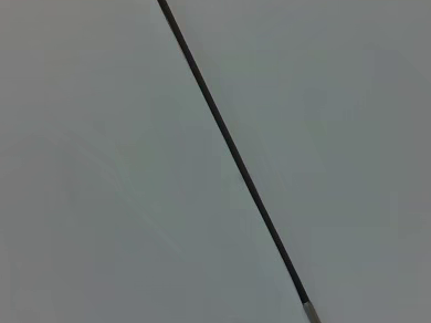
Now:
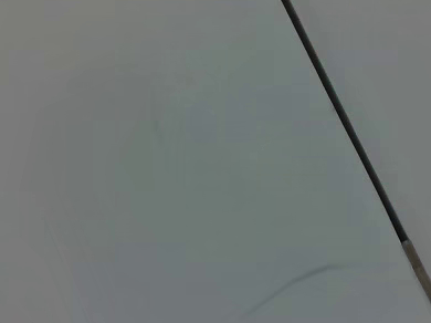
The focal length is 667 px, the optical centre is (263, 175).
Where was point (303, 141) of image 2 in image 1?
[212, 206]
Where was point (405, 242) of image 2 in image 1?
[306, 304]
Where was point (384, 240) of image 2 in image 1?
[287, 302]
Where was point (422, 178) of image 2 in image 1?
[323, 244]
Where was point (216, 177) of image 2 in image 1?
[128, 240]
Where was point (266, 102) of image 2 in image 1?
[178, 169]
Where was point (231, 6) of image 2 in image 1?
[146, 78]
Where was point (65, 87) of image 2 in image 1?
out of view
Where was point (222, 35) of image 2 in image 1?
[137, 105]
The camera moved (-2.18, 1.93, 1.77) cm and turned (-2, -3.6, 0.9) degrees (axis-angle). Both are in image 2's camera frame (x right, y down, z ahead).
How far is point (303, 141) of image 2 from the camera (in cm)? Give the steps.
Match in image 1: (212, 206)
Lens distortion: small
Without the rotation = (212, 206) rotated by (2, 3.6, -0.9) degrees = (254, 183)
Disparity in x = 254 - 303 = -49 px
Pixels from centre = 254 - 263 = -9 px
Depth = (focal length · move right - pixels from centre · move ahead) / disparity = (667 · (-2.18) - (-9) · 1.77) / (-49) = (-1454.06 - (-15.93)) / (-49) = -1438.13 / (-49) = 29.3 cm
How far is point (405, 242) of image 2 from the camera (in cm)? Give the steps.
Match in image 1: (306, 304)
Lens distortion: small
Without the rotation = (306, 304) rotated by (2, 3.6, -0.9) degrees = (350, 280)
Disparity in x = 350 - 405 = -55 px
Pixels from centre = 350 - 263 = 87 px
Depth = (focal length · move right - pixels from centre · move ahead) / disparity = (667 · (-2.18) - 87 · 1.77) / (-55) = (-1454.06 - 153.99) / (-55) = -1608.05 / (-55) = 29.2 cm
